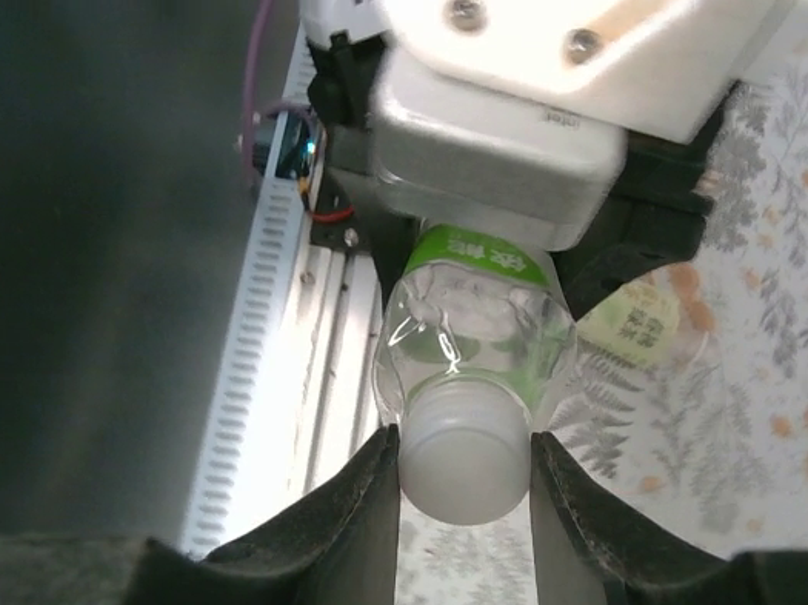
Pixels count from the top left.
Looking at the image, is the yellow-green label situated on the gripper's left or right? Use a full sentence.
Relative to the gripper, the yellow-green label is on the right.
Along the approach direction, how far is the yellow-green label past the fingertips? Use a full sentence.
Moving straight along its axis, the tool tip reaches the level of the yellow-green label after 0.250 meters.
Is the gripper going to be short of the green-labelled bottle even after moving 0.02 meters in the direction it points?
yep
How far am I from the white cap, measured at the fingertips? Use a full sentence.
The separation between the fingertips and the white cap measures 0.012 meters.
